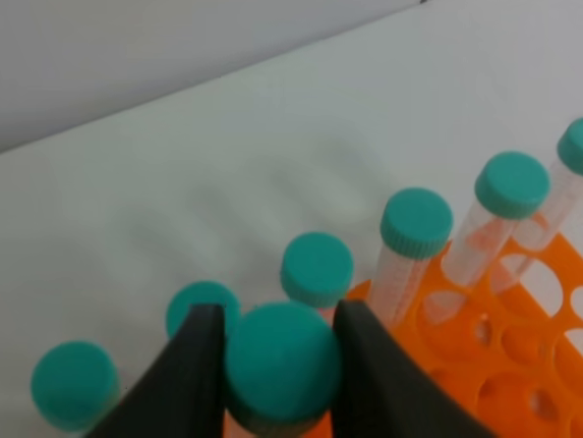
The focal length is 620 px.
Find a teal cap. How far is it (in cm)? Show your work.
Location: (512, 185)
Opposite edges: (493, 214), (532, 156)
Span in pixels = sqrt((532 - 493)^2 + (214 - 156)^2) = 70 px
Real span ≈ 2.2 cm
Depth = focal length * real span / span in pixels = 620 * 2.2 / 70 = 19.5 cm
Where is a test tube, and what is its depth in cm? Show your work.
Location: (316, 269)
Opposite edges: (284, 255), (348, 287)
Span in pixels = sqrt((348 - 284)^2 + (287 - 255)^2) = 72 px
Real span ≈ 2.0 cm
Depth = focal length * real span / span in pixels = 620 * 2.0 / 72 = 17.2 cm
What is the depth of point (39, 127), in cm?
35.9
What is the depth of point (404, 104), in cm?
36.8
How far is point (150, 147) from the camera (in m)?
0.344
